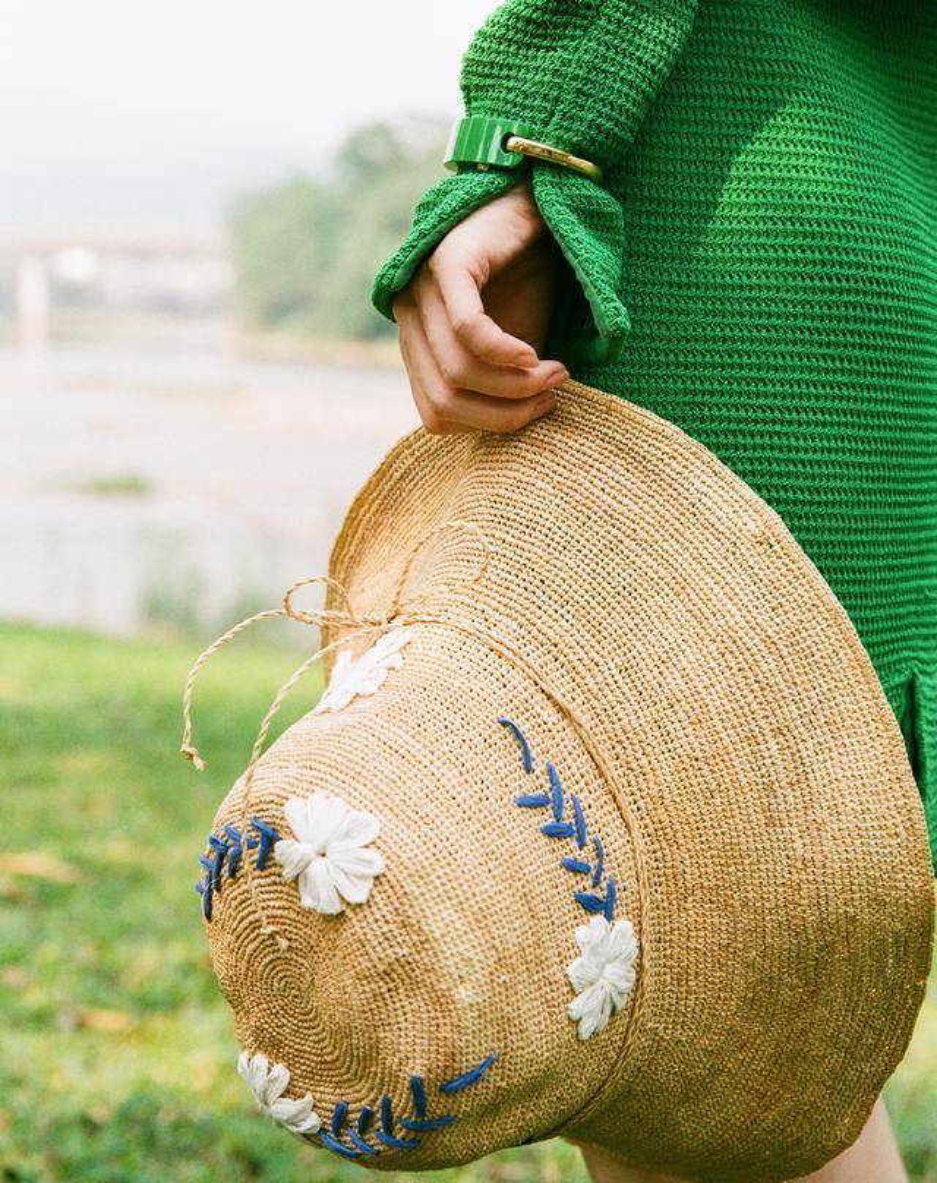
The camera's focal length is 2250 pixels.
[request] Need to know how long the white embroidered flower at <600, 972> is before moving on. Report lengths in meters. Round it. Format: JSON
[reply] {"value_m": 0.05}
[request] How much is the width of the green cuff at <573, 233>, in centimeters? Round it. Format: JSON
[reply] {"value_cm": 10}
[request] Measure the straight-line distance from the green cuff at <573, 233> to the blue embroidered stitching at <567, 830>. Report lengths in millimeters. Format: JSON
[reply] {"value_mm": 277}
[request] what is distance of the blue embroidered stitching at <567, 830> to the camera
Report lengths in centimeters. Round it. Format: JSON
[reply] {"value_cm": 99}
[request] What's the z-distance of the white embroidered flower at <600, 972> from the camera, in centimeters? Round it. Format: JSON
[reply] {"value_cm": 100}
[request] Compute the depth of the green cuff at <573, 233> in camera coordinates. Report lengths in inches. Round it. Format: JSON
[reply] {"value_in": 41}
